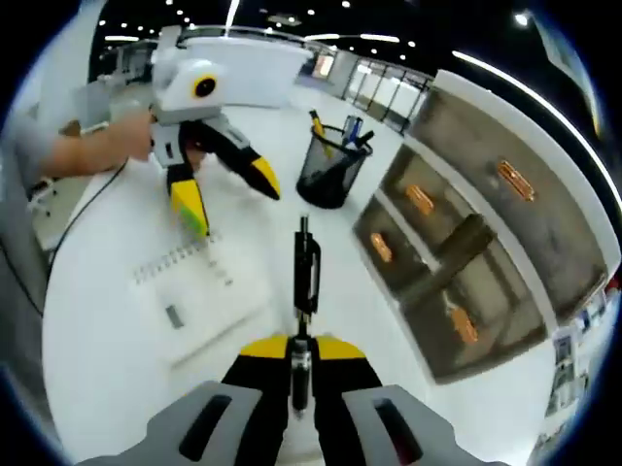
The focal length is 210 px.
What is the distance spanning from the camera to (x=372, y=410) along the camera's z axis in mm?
46

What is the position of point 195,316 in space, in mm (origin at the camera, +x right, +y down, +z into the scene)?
(-87, 61, 138)

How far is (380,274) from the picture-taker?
0.731ft

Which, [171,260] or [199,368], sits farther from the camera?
[171,260]

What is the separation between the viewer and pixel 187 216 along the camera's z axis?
142mm

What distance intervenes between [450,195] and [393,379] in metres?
0.176

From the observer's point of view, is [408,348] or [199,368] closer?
[199,368]

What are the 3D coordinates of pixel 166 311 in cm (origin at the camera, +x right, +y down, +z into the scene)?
(-11.2, 5.7, 13.1)

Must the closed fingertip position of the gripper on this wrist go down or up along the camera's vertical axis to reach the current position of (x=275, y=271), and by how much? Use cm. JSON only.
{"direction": "up", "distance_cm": 2.4}

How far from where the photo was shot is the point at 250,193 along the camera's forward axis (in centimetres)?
27.0

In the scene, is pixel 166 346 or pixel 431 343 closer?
pixel 166 346

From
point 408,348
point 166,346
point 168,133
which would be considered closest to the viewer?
point 166,346

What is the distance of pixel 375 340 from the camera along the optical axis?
17.9cm

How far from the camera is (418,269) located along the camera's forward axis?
177 mm

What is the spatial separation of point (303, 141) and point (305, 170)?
222 millimetres

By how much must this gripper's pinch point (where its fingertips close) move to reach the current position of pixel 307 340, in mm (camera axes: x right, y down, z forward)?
(-10, 3, -19)

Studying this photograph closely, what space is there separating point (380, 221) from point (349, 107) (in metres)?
1.299

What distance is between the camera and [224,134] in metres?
0.193

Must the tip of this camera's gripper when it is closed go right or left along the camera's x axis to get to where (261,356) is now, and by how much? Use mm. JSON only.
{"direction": "left", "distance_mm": 30}

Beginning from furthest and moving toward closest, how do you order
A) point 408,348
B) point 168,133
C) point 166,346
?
point 408,348, point 168,133, point 166,346

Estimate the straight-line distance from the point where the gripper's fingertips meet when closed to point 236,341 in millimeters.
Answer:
75

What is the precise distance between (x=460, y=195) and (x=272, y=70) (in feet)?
2.191

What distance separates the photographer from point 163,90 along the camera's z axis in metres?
0.123

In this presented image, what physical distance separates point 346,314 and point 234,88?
0.703m

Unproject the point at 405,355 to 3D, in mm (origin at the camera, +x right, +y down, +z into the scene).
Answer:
(105, 121, 172)

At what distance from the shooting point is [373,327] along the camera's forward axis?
188 mm

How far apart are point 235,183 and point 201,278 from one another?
15.9 cm
